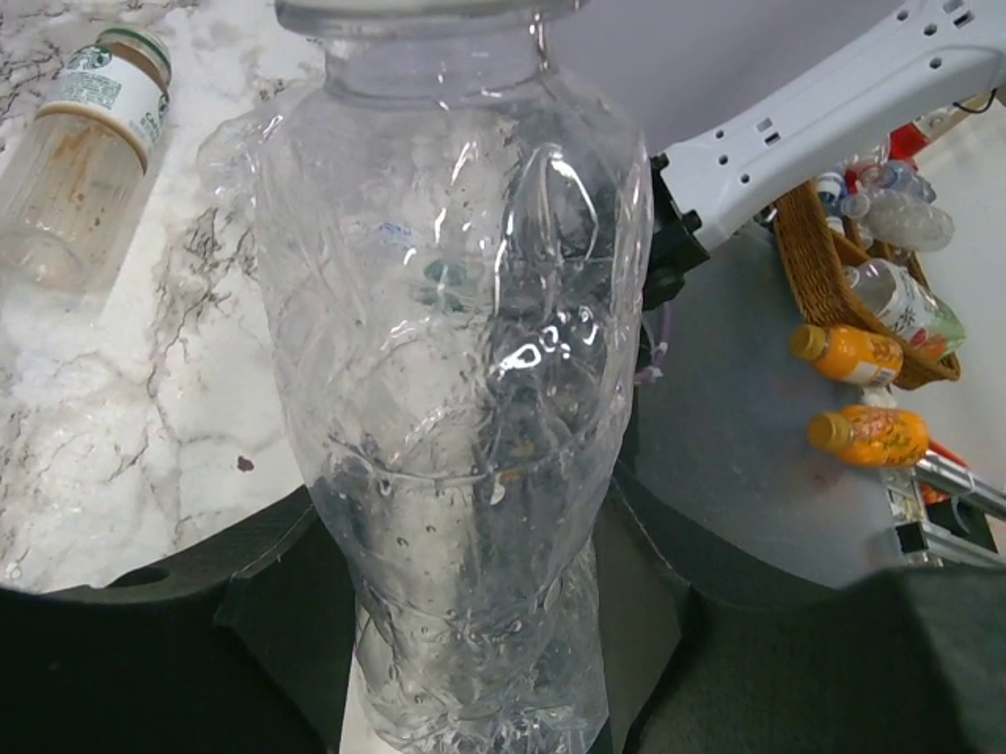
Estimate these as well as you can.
Can the hand, opened 50 millimeters, get around the bottle at (846, 354)? Format: JSON
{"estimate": false}
how long is the bottle at (846, 354)
[mm] Format: JSON
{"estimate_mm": 123}
Depth to the bottle at (846, 354), please. [mm] Format: JSON
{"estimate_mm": 684}
